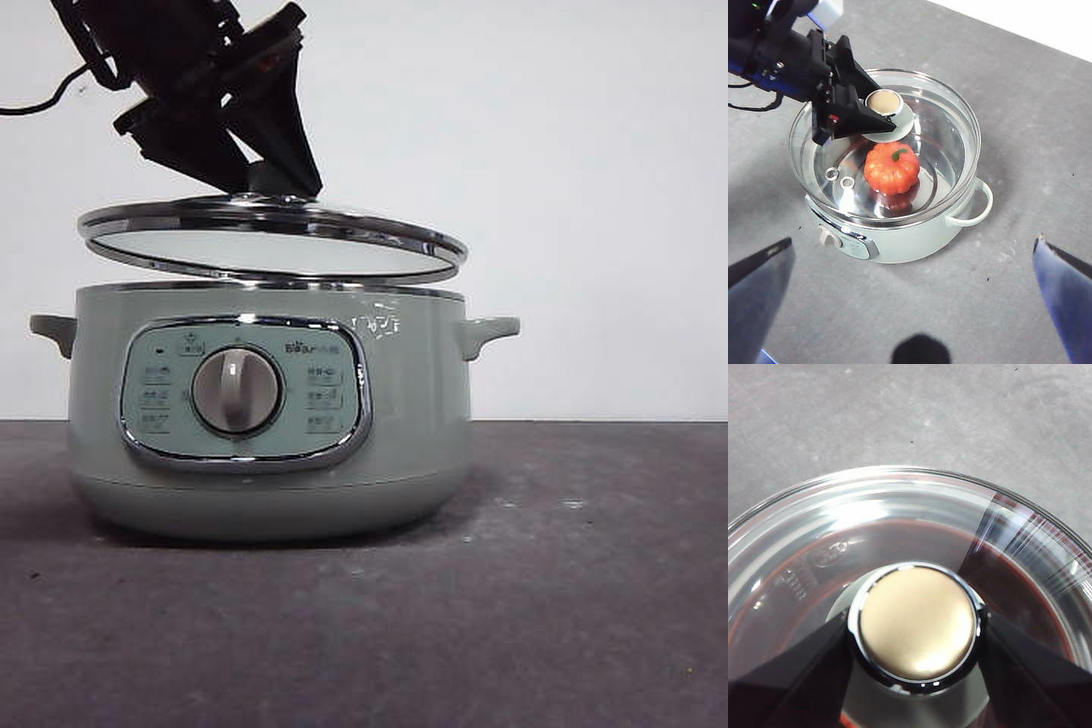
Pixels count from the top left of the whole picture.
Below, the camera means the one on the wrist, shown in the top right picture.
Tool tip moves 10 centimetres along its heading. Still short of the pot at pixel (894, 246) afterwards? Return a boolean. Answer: true
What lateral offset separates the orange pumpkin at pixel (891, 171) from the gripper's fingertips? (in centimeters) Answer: Around 3.2 centimetres left.
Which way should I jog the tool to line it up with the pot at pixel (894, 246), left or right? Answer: Pretty sure it's left.
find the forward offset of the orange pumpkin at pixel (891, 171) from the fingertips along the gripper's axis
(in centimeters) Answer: Looks like 32.9 centimetres.
